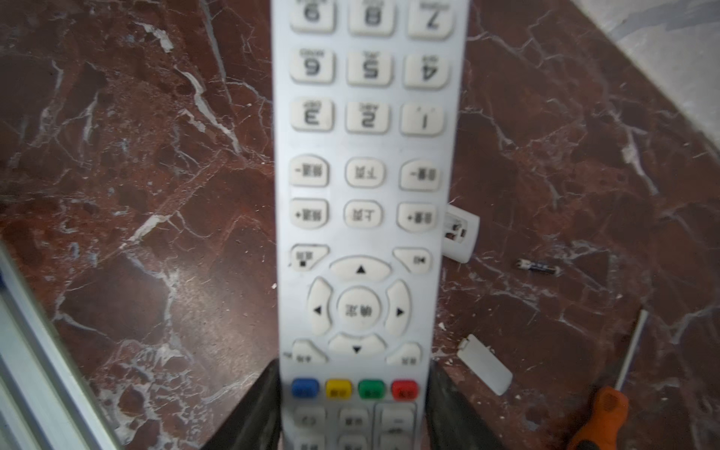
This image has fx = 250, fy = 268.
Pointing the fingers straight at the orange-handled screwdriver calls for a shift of 0.233 metres right and 0.181 metres down.
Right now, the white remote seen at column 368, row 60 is 0.095 metres from the gripper tips.
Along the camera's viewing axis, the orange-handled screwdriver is 0.241 metres out.
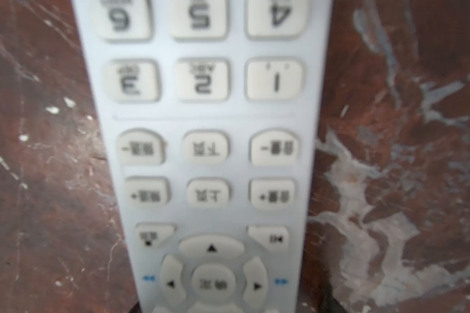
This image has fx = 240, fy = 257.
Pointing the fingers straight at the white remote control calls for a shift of 0.004 metres left and 0.070 metres up.
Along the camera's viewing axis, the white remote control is 0.051 metres out.
